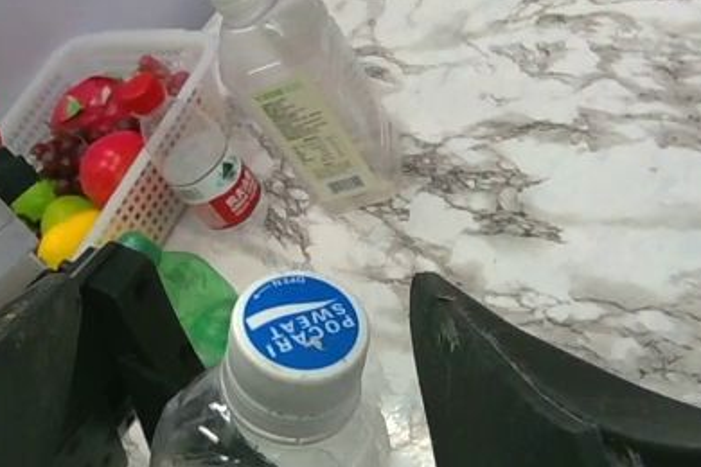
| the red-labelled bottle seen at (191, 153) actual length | 15.6 centimetres |
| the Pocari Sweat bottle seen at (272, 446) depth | 16.3 centimetres |
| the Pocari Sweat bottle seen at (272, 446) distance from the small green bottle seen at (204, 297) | 34.1 centimetres |
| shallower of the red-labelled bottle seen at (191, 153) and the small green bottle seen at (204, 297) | The small green bottle |
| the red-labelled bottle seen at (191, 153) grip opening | 6.3 centimetres |
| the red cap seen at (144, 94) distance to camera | 54.2 centimetres |
